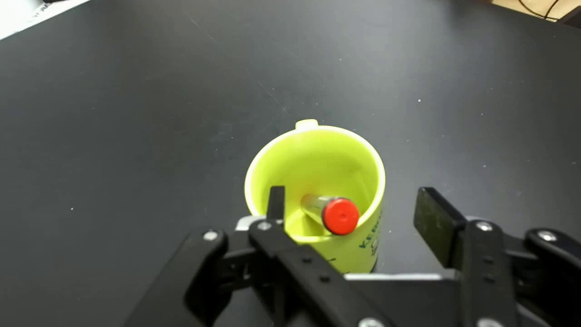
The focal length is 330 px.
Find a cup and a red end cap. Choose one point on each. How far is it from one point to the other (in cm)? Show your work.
Cup: at (319, 160), depth ≈ 24.8 cm
Red end cap: at (339, 215), depth ≈ 17.1 cm
Difference in the image plane ≈ 2.9 cm
Depth difference = 24.8 - 17.1 = 7.7 cm
Distance = √(difference in the image plane² + depth difference²) = √(2.9² + 7.7²) = 8.2 cm
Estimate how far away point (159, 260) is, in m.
0.296
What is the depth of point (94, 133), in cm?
42.4
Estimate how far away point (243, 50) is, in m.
0.484
